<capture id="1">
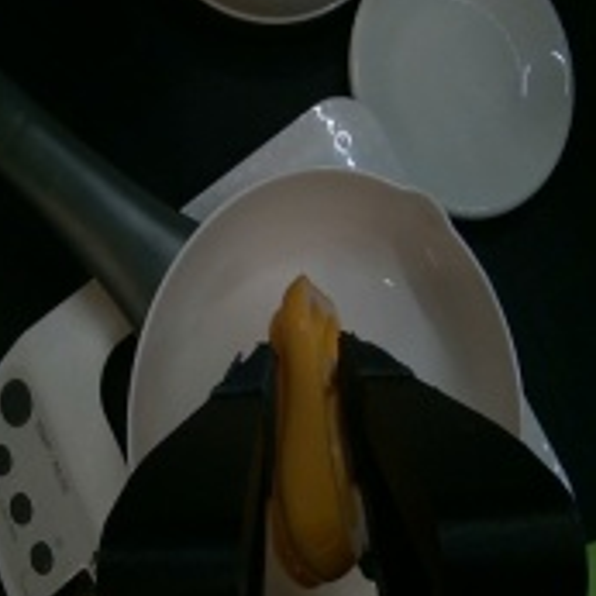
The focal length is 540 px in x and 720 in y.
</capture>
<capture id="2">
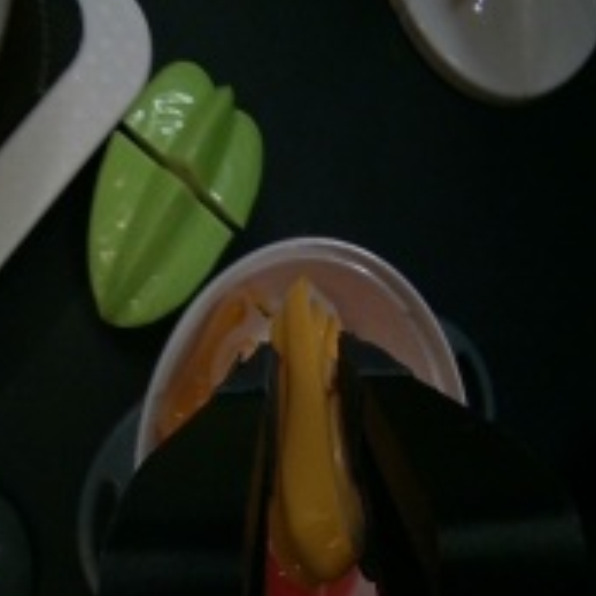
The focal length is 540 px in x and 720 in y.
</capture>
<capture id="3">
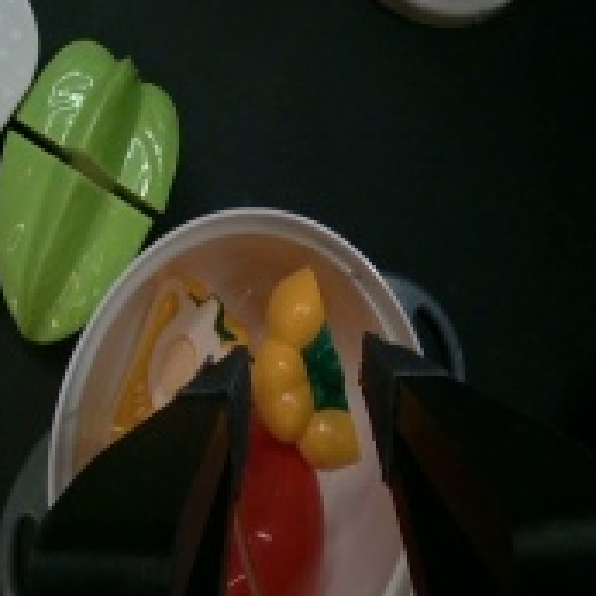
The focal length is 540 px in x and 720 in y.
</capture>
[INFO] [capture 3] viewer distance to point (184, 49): 7.8 inches
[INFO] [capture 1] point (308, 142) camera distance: 8.5 inches
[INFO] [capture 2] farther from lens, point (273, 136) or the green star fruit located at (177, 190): point (273, 136)
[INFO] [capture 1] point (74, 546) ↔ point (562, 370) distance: 7.7 inches
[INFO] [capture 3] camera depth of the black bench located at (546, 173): 9.1 inches
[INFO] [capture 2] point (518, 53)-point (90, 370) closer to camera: point (90, 370)
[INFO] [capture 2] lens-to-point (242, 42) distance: 8.6 inches
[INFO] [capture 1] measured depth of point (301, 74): 9.1 inches
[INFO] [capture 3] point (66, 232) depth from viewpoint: 6.5 inches
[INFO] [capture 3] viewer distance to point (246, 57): 8.0 inches
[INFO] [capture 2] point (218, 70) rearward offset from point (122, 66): 1.2 inches
